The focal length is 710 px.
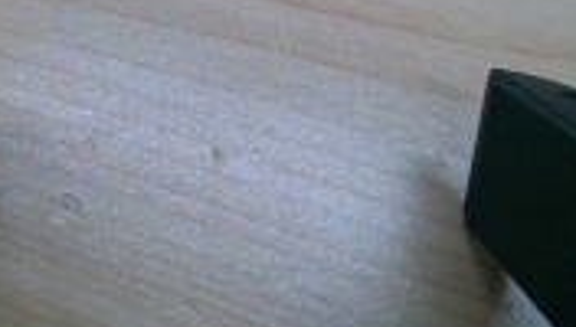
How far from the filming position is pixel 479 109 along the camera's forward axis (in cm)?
11.5

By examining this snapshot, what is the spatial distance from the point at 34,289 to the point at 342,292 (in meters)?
0.041

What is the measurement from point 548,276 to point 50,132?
0.220ft

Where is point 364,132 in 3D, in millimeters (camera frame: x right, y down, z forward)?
(11, -5, 110)

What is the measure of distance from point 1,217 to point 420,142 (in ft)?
0.204

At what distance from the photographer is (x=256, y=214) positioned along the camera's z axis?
0.103 meters

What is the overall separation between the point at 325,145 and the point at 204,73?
0.070 feet

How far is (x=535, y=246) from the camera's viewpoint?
0.087 metres

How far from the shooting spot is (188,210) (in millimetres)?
101

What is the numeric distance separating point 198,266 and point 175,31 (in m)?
0.038

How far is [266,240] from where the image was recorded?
101 mm

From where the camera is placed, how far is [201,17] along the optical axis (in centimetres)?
11.3

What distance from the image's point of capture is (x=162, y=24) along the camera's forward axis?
0.112 m

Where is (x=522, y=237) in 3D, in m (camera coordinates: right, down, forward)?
(0.026, 0.008, 0.089)

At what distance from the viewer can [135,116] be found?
105mm

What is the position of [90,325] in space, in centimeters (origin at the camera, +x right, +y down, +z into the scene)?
(-2.6, 2.1, 9.3)

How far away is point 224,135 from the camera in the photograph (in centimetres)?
10.6

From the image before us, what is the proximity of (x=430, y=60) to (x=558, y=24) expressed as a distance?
23 mm
